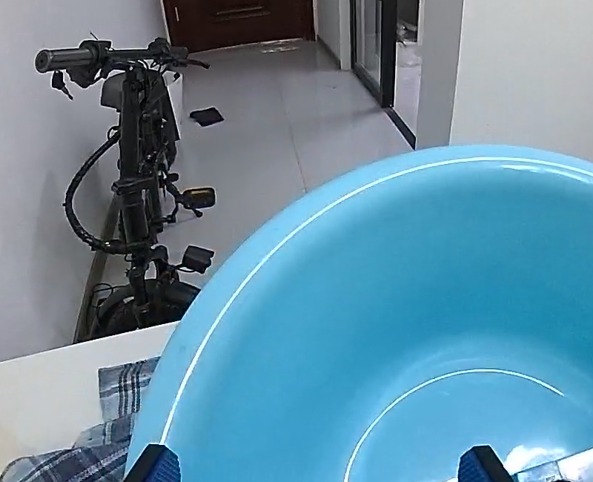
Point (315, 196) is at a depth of 7.0 inches.
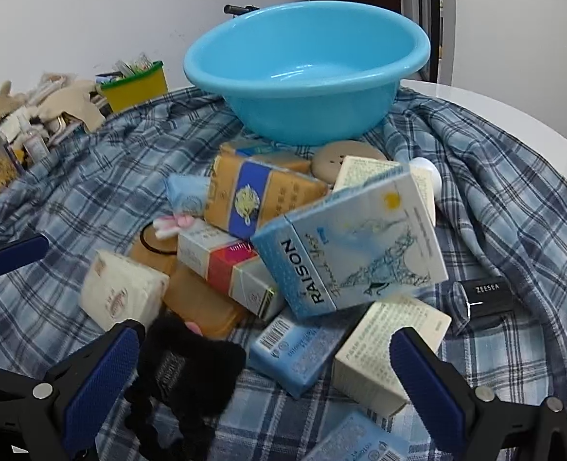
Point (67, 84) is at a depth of 22.2 inches.
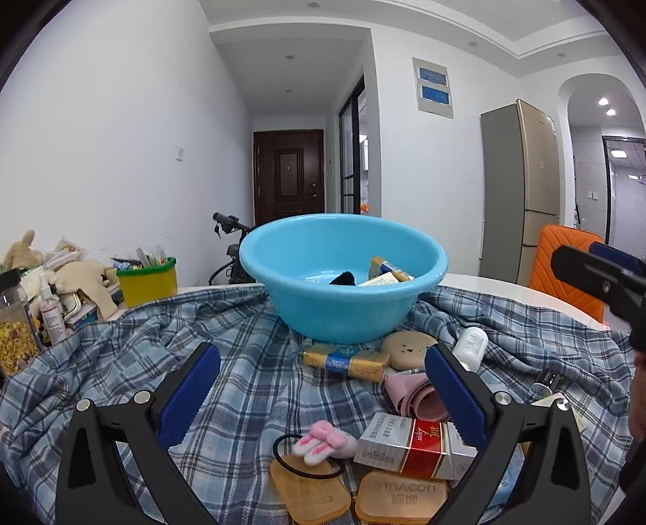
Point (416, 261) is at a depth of 15.4 inches.
